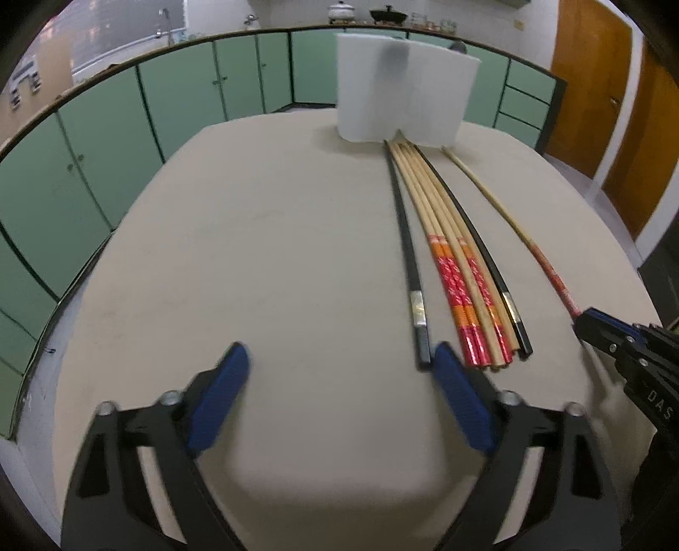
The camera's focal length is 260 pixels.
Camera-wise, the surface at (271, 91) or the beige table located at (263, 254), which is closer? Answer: beige table located at (263, 254)
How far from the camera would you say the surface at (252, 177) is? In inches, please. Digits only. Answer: 8.4
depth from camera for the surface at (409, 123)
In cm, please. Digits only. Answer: 24.8
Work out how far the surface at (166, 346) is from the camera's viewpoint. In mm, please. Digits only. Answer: 117
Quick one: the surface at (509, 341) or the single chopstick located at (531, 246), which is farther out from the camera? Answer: single chopstick located at (531, 246)
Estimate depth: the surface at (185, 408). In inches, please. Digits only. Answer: 2.6
